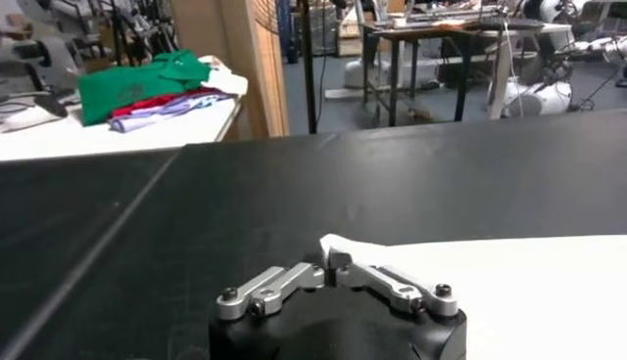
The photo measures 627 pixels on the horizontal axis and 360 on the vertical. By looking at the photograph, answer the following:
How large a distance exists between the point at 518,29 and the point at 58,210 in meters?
1.65

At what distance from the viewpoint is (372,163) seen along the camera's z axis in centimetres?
42.1

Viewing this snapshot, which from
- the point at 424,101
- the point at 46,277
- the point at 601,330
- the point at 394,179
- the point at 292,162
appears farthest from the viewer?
the point at 424,101

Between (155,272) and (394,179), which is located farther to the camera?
(394,179)

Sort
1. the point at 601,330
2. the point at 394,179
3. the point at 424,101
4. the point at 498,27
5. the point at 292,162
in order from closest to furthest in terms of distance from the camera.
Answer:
the point at 601,330 < the point at 394,179 < the point at 292,162 < the point at 498,27 < the point at 424,101

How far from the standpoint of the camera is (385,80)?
362.0 centimetres

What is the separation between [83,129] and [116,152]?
20.4 cm

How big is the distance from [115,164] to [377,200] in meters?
0.40

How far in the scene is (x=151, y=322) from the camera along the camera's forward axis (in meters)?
0.23

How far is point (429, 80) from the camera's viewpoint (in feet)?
11.78

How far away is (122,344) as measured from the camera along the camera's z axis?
22.1 centimetres

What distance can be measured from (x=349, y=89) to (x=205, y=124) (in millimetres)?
3298

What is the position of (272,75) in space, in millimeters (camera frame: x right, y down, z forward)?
(-216, -552, 1684)

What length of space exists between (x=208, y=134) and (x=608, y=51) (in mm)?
1593

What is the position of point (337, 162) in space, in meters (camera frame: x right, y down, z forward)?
(0.031, -0.025, 0.431)

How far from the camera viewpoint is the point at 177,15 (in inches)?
50.09

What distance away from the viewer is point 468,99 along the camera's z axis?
3058mm

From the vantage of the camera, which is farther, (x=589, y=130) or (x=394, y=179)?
(x=589, y=130)

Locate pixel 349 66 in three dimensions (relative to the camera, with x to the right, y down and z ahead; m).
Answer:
(0.417, -1.365, 3.809)

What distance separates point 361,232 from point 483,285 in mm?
109

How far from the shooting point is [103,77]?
728 mm

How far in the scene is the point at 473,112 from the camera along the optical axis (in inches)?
109.08

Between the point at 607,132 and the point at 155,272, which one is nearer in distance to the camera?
the point at 155,272
